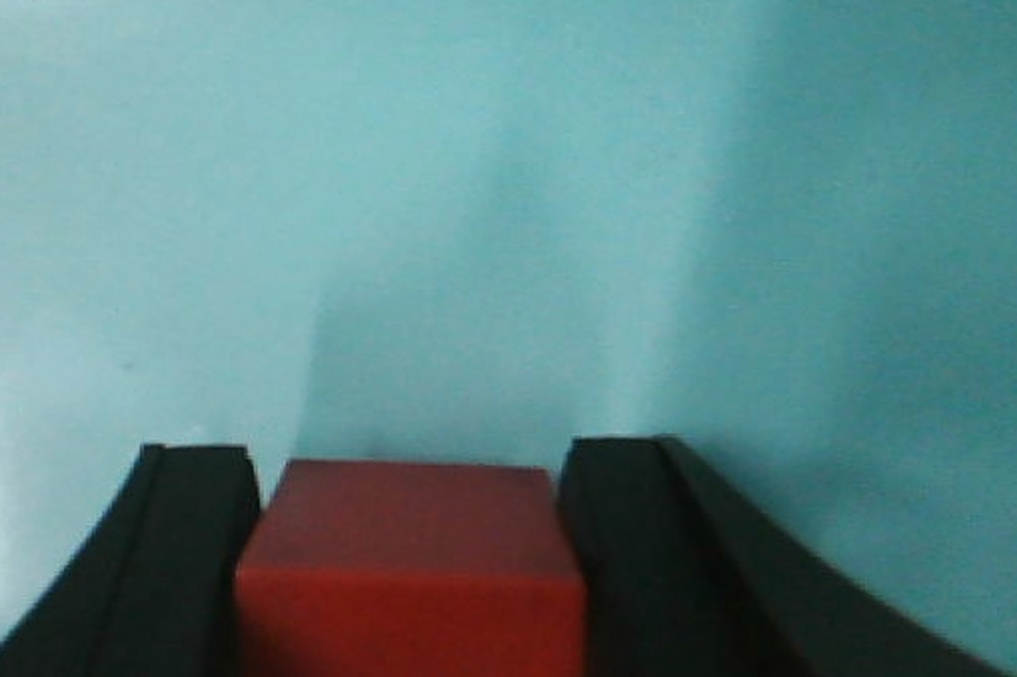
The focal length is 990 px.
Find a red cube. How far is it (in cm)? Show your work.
Location: (412, 592)
Edge pixels: (238, 607), (584, 607)
Apparent size = 584 − 238 = 346 px
Real size ≈ 3.2 cm
Depth = focal length × real size / apparent size = 990 × 3.2 / 346 = 9.2 cm
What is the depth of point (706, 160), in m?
0.132
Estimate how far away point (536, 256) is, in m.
0.137
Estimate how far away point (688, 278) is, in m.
0.135
